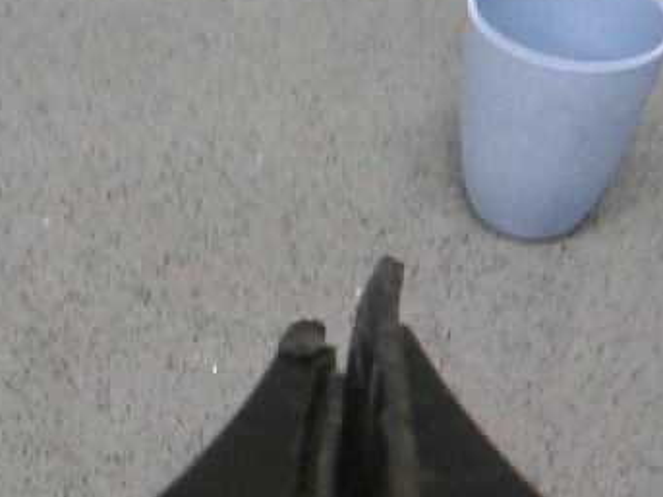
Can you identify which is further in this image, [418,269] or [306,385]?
[418,269]

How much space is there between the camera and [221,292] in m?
0.390

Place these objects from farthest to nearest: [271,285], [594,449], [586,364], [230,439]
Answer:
[271,285] > [586,364] > [594,449] > [230,439]

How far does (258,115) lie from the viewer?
468 mm

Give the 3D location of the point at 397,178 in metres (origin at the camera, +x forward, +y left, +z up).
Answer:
(0.438, -0.031, 0.032)

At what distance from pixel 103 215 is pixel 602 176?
8.40 inches

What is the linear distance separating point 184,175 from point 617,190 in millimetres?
201

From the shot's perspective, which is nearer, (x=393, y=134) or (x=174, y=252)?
(x=174, y=252)

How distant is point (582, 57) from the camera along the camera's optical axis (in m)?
0.401

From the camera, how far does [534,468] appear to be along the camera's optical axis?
338mm

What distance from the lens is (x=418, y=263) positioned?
1.317ft

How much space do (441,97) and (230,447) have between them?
1.341 ft

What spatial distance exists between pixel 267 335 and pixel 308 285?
0.097ft

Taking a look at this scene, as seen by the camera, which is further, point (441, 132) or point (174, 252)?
point (441, 132)

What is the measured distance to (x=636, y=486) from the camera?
1.099ft

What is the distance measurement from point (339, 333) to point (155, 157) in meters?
0.134

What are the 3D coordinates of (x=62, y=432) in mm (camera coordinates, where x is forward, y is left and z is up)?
(347, 95, -65)

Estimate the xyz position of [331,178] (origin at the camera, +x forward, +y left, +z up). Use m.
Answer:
(0.437, 0.000, 0.032)

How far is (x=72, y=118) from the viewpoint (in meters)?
0.463

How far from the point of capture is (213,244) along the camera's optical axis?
40.8 centimetres

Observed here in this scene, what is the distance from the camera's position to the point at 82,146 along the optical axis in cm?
45.0

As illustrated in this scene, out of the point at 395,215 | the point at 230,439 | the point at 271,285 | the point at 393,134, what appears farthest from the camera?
the point at 393,134

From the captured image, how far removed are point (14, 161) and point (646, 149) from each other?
30.0cm
